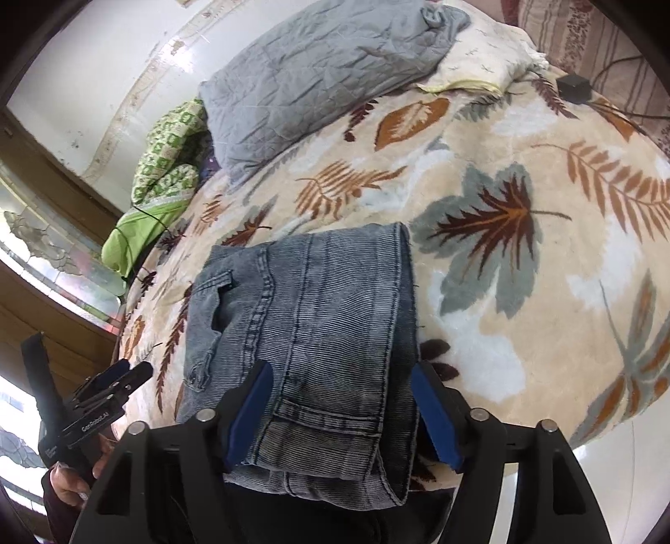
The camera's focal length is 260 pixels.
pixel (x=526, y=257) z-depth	15.3 centimeters
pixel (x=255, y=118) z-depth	42.1 centimeters
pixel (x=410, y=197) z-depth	22.8 centimeters
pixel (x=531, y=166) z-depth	17.9 centimeters
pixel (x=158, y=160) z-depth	53.6 centimeters
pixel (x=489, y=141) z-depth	22.2 centimeters
